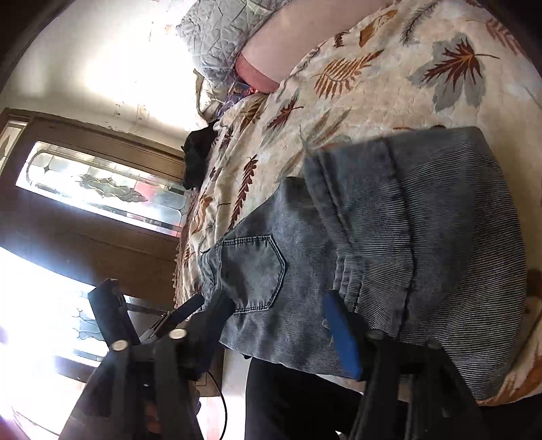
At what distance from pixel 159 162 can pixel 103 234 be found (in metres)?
0.60

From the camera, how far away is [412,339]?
0.354 feet

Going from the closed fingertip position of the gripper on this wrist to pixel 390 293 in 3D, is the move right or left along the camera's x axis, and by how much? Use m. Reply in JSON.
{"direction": "right", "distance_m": 0.084}

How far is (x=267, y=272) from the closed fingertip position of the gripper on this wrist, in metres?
0.13

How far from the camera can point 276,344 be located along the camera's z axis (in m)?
0.22

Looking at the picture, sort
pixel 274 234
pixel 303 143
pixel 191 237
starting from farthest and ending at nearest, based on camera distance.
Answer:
pixel 191 237 → pixel 303 143 → pixel 274 234

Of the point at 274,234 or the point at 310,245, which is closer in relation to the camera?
the point at 310,245

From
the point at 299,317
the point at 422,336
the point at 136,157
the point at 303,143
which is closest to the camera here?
the point at 422,336

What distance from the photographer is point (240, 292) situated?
0.29 m

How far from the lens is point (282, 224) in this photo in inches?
9.98

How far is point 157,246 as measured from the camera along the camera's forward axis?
1093 millimetres

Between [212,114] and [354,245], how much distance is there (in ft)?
2.78

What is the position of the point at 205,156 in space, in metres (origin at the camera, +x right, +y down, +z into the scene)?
(-0.309, -0.367, 0.845)

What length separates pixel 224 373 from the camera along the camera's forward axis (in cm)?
111.7

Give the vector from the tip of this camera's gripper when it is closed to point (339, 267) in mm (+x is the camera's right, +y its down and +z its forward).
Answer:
(59, -10, 54)

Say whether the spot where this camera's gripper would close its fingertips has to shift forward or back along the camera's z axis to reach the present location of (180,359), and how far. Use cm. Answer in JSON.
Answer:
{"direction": "back", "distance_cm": 6.6}

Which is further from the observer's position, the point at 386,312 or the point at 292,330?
the point at 292,330

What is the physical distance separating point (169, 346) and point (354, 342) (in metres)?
0.07

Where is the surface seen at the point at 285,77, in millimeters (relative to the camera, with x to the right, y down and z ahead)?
(32, -508, 507)

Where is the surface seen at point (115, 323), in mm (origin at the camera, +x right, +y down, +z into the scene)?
(-142, 75, 133)

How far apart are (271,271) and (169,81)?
3.783ft

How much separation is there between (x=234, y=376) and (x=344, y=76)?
1.37 meters

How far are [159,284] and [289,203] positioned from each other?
3.651 ft

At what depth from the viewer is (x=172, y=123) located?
1081mm

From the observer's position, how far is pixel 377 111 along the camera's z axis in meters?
0.20

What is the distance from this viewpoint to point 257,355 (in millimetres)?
236

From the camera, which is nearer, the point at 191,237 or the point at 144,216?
the point at 191,237
